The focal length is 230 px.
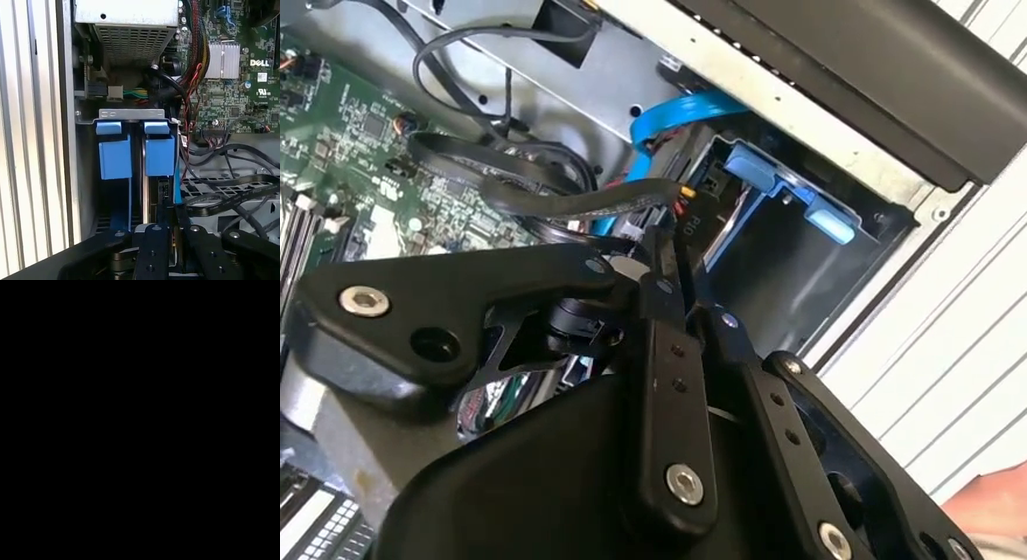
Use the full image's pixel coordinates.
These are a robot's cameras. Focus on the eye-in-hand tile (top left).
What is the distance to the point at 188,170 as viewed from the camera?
0.960 feet

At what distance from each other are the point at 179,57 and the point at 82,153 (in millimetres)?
184

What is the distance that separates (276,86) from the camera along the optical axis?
0.299 m

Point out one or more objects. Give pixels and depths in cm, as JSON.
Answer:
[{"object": "disk", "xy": [155, 175], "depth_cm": 16.6}]

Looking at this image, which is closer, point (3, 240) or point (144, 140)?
point (144, 140)

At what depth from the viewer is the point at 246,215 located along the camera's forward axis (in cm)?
22.9

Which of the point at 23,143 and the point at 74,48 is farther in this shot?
the point at 23,143

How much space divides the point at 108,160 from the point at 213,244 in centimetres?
9.0

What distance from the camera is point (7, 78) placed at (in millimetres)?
289

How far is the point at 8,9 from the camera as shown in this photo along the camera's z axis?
0.279 meters

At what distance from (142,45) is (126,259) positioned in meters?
0.151

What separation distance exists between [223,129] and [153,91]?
0.121m

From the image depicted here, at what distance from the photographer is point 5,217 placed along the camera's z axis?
308 mm

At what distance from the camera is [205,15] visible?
10.98 inches

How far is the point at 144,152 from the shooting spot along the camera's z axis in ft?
0.535

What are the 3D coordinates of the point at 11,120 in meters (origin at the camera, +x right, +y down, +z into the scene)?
(-0.161, -0.024, 0.295)

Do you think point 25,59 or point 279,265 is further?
point 25,59

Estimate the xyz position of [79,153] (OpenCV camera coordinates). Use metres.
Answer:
(-0.040, 0.009, 0.154)
